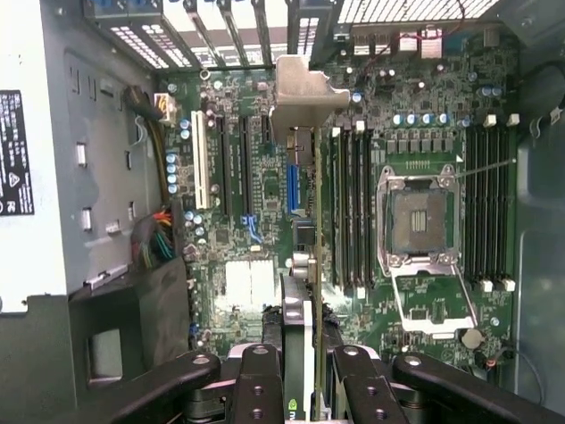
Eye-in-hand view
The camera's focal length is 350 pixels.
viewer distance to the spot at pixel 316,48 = 0.277 meters.
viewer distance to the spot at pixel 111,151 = 0.241 meters.
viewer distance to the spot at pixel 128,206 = 0.264 meters.
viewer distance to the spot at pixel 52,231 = 0.184 meters.
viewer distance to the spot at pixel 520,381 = 0.324 meters.
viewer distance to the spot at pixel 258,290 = 0.329 meters.
